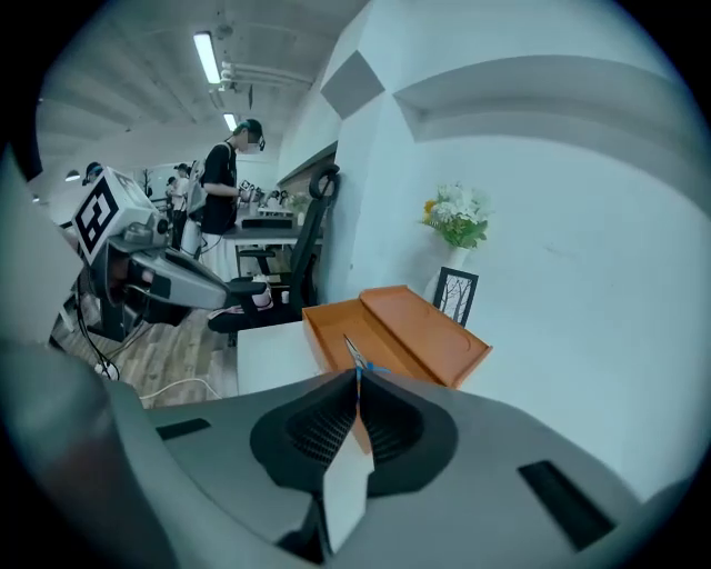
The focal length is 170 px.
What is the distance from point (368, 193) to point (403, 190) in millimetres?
188

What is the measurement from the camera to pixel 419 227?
0.662 metres

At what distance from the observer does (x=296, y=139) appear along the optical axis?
89.46 inches

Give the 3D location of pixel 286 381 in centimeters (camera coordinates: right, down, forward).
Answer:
(-11.0, 15.2, 23.4)

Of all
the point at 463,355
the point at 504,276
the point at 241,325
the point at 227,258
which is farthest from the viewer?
the point at 227,258

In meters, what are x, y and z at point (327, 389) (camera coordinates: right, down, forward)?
(-0.014, 0.051, 0.075)

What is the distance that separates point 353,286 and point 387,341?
538mm

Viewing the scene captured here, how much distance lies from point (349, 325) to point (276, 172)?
19.114ft

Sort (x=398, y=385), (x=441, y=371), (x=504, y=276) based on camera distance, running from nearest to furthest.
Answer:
1. (x=398, y=385)
2. (x=441, y=371)
3. (x=504, y=276)

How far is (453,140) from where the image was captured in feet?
1.521

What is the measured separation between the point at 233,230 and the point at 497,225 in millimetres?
1583

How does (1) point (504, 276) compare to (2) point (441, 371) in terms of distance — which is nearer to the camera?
(2) point (441, 371)

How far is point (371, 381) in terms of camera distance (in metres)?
0.090

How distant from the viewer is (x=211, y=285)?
139mm

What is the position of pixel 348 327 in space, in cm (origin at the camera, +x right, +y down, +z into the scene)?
(-1.6, 9.1, 36.3)

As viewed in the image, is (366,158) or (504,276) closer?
(504,276)

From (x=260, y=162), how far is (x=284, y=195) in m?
1.895

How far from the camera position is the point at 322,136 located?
1.258 m

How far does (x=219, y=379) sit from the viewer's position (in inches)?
33.27

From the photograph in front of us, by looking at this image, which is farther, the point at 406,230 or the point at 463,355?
the point at 406,230

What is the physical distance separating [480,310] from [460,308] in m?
0.111

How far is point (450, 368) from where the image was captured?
22.0 centimetres

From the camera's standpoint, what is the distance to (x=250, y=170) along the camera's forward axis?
4031mm
